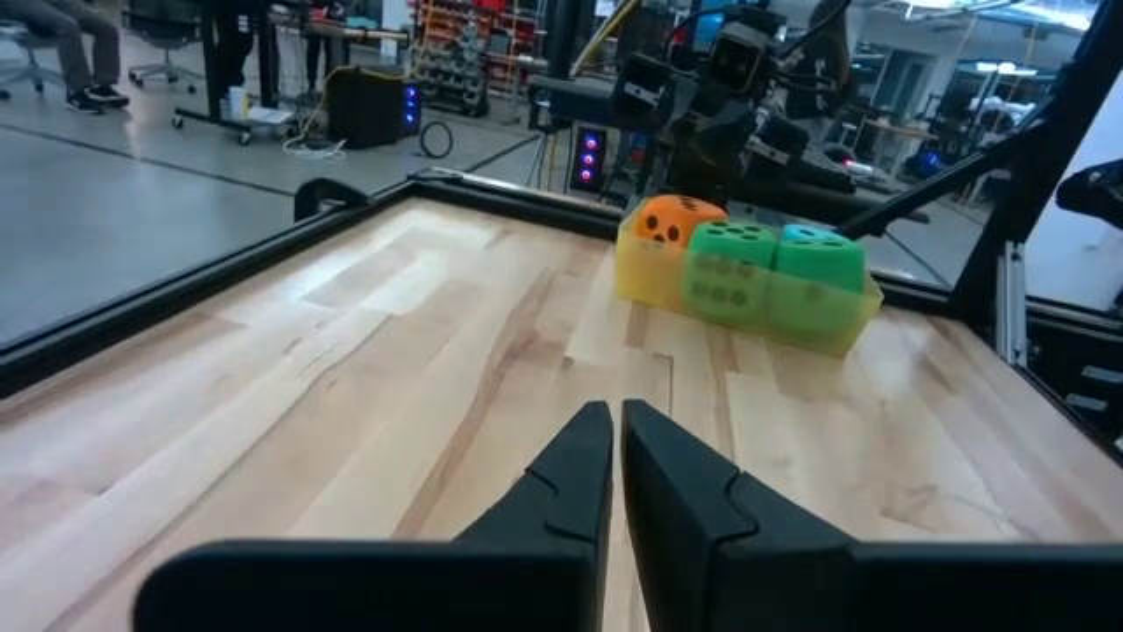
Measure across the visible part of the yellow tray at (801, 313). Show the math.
True size ≈ 24.1 cm
Edge pixels: (616, 258), (870, 318)
Size in pixels = √((870 - 616)² + (318 - 258)²) = 261 px
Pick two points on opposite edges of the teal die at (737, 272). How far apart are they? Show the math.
True size ≈ 7.5 cm
Edge pixels: (686, 262), (767, 278)
Size in pixels = √((767 - 686)² + (278 - 262)²) = 83 px
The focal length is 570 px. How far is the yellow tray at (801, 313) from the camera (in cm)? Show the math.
Depth = focal length · true size / size in pixels = 570 · 24.1 / 261 = 52.6 cm
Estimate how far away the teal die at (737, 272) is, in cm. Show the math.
Depth = focal length · true size / size in pixels = 570 · 7.5 / 83 = 51.5 cm
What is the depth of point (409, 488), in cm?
29.8
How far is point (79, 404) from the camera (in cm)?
30.9
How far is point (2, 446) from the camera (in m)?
0.276
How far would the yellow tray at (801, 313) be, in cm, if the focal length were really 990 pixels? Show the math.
Depth = focal length · true size / size in pixels = 990 · 24.1 / 261 = 91.4 cm
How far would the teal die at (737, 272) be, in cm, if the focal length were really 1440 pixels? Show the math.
Depth = focal length · true size / size in pixels = 1440 · 7.5 / 83 = 130.1 cm
